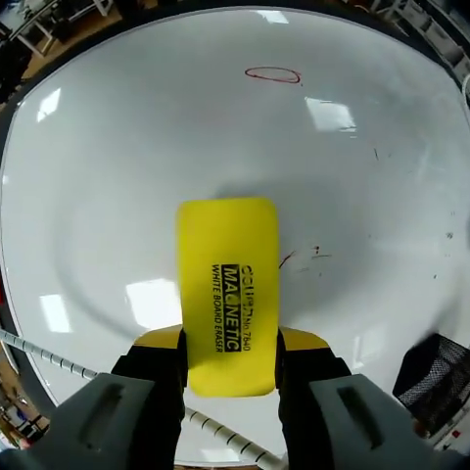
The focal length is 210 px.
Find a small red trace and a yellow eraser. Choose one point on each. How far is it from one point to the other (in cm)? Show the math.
Small red trace: at (290, 75), depth ≈ 13.5 cm
Yellow eraser: at (227, 237), depth ≈ 9.0 cm
Gap in the image plane ≈ 15.3 cm
Depth gap = 13.5 − 9.0 = 4.5 cm
Total distance = √(gap in the image plane² + depth gap²) = √(15.3² + 4.5²) = 15.9 cm
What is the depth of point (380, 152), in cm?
13.5
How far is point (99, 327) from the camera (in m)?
0.141
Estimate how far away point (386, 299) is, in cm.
13.8
